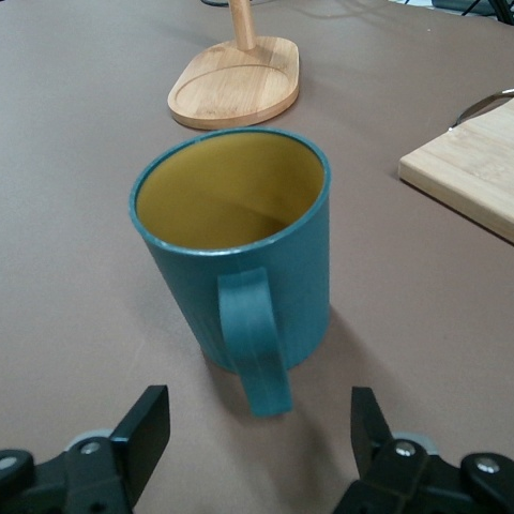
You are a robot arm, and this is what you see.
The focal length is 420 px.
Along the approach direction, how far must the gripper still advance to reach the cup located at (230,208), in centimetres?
6.7 cm
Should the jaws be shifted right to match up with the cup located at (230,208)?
no
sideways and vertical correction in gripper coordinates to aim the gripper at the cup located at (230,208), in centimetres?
left 1.9 cm, up 8.5 cm
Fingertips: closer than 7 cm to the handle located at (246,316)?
yes
